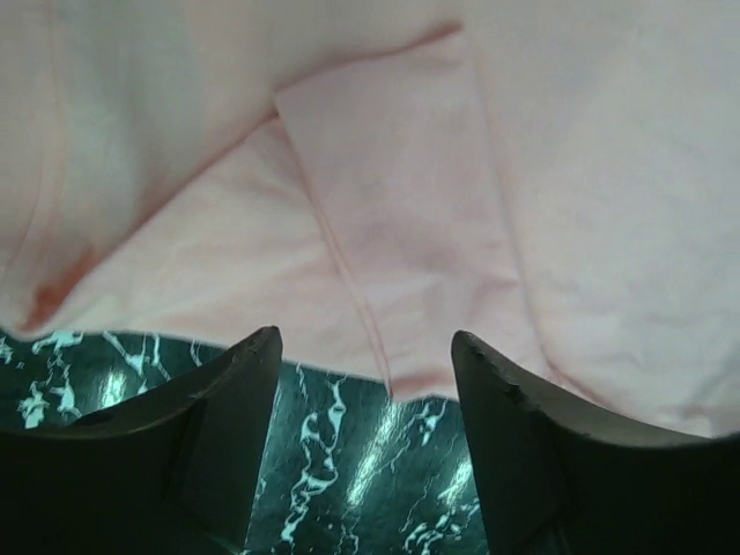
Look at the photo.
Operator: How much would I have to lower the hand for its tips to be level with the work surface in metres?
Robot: 0.078 m
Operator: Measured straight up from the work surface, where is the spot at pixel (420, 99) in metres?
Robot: 0.000 m
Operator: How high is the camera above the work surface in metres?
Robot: 0.194 m
